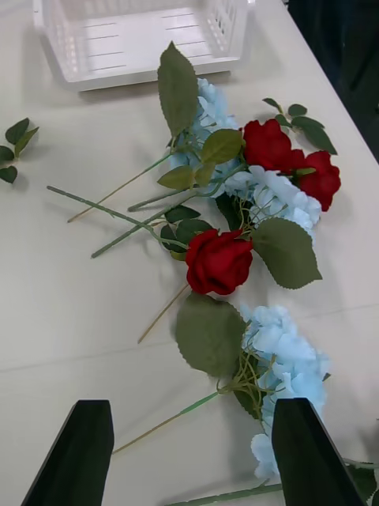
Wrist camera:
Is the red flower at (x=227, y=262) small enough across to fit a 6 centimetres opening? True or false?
false
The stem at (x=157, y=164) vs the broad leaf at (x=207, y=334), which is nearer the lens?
broad leaf
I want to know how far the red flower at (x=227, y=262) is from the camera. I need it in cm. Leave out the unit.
35.1
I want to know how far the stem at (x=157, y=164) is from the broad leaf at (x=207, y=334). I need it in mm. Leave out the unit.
274
